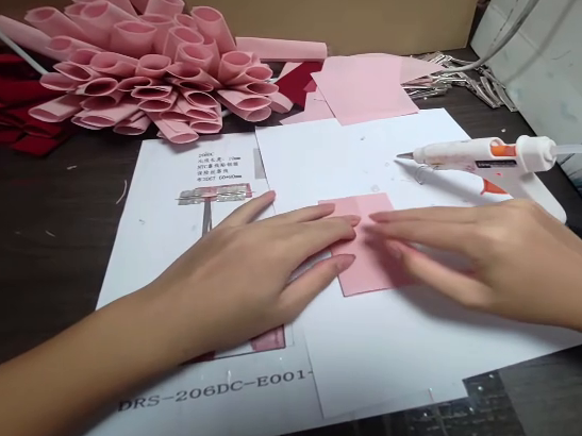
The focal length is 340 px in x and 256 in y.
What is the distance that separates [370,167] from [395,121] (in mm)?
87

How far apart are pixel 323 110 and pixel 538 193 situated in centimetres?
22.8

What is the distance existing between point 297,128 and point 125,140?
0.537 ft

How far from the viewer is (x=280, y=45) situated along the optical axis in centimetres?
35.4

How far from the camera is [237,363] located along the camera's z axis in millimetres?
226

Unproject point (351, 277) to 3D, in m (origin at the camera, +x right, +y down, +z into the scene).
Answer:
(0.043, 0.053, 0.243)

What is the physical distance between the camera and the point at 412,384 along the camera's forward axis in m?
0.206

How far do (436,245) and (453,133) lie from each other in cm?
21.0

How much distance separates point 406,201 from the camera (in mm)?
276

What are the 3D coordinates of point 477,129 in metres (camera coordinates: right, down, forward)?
(0.196, -0.121, 0.318)

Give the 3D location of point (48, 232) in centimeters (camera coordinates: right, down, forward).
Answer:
(-17.6, 1.1, 29.1)

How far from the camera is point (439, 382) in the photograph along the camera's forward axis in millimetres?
205

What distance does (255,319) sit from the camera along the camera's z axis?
0.201 meters

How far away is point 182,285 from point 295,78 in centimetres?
30.4

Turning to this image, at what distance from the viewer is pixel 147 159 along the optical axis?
13.05 inches

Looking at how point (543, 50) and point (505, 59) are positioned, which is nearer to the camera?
point (543, 50)

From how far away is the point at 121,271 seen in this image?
27.0 centimetres

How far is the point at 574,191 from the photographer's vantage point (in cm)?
26.8

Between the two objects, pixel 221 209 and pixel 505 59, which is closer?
pixel 221 209

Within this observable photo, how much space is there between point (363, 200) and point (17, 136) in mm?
331
